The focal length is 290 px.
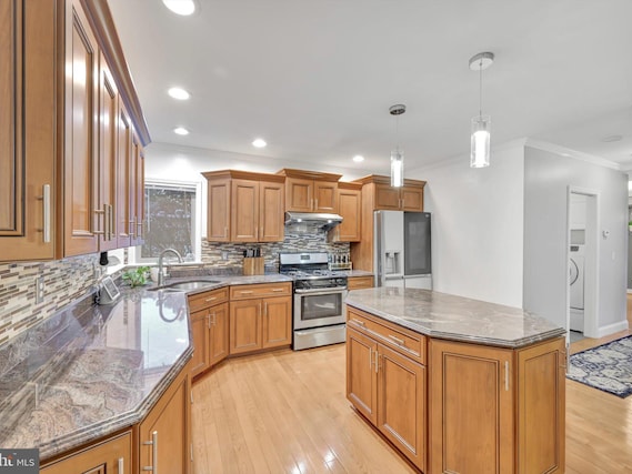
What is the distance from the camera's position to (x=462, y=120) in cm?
280

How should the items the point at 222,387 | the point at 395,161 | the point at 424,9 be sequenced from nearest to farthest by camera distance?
the point at 424,9
the point at 395,161
the point at 222,387

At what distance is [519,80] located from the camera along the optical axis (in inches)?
81.7

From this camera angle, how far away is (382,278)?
13.1 ft

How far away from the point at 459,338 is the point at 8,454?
64.5 inches

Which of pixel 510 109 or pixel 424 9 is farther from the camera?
pixel 510 109

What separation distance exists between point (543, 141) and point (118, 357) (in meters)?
4.41

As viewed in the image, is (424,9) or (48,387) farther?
(424,9)

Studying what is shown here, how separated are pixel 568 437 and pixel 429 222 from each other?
2963mm

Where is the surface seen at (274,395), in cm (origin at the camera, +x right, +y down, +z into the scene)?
(-36, 140, 254)

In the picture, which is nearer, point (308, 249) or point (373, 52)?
point (373, 52)

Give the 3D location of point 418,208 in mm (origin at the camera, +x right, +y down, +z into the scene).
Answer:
(1646, -464, 4618)

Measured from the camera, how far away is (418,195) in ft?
15.2

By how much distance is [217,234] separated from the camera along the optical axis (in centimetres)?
362

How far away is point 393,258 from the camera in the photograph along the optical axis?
4.09 m

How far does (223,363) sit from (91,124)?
2.75 metres

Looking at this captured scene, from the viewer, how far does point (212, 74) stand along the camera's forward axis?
2050 mm

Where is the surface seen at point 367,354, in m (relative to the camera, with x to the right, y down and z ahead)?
(0.36, 0.83, 2.02)

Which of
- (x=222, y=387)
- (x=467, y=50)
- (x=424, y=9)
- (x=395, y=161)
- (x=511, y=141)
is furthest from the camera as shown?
(x=511, y=141)

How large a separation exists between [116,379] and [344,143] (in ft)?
10.5

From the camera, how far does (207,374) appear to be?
2914 mm

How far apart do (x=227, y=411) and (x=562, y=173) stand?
460 centimetres

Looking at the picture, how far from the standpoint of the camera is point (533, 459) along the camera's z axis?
1431 millimetres
